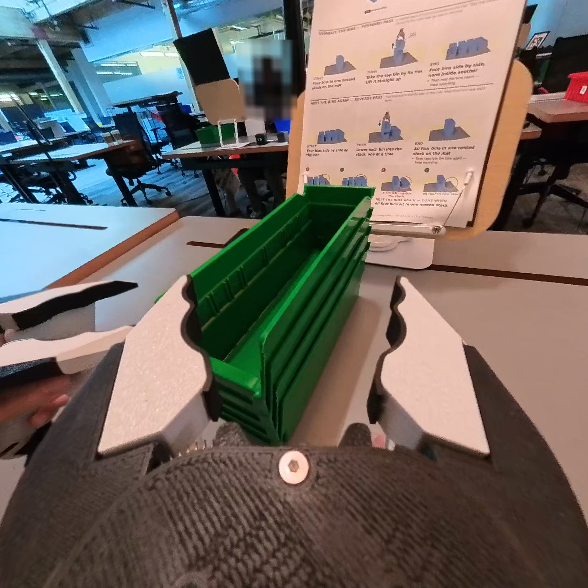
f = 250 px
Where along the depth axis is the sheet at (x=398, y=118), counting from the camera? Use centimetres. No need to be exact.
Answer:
It's about 38 cm away.
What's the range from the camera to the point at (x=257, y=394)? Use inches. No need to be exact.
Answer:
Roughly 7 in.
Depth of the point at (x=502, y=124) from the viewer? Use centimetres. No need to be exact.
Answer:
Roughly 34 cm from the viewpoint.
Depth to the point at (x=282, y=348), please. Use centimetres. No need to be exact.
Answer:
That's 18 cm.
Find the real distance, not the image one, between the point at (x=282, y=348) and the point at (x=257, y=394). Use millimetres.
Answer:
Somewhere around 36 mm.
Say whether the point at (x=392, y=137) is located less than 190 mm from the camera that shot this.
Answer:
No.
